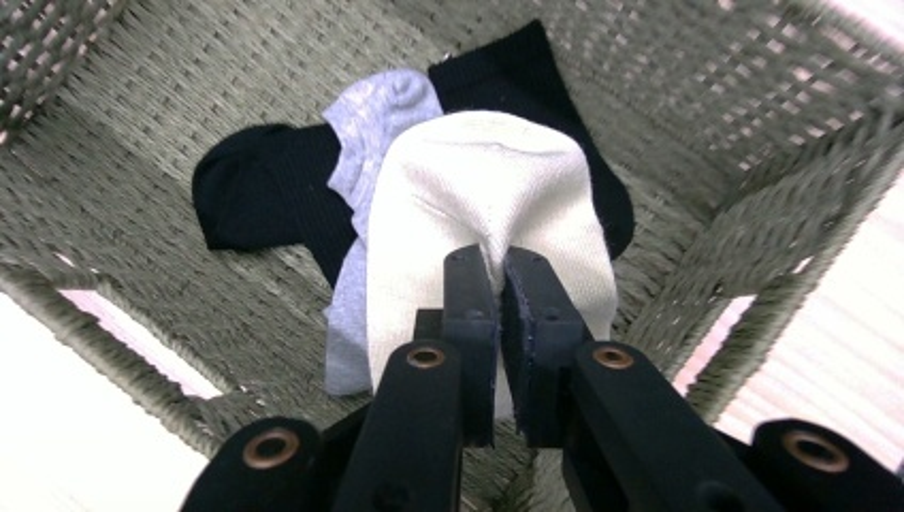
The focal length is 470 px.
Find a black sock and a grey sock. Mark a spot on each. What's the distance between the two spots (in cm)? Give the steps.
Black sock: pixel (267, 205), depth ≈ 27.0 cm
Grey sock: pixel (391, 101), depth ≈ 26.3 cm
Gap in the image plane ≈ 9.4 cm
Depth gap = 27.0 - 26.3 = 0.7 cm
Straight-line distance = sqrt(gap in the image plane^2 + depth gap^2) = sqrt(9.4^2 + 0.7^2) = 9.4 cm
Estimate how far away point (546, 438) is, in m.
0.082
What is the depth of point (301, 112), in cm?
28.7
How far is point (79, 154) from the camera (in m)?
0.288
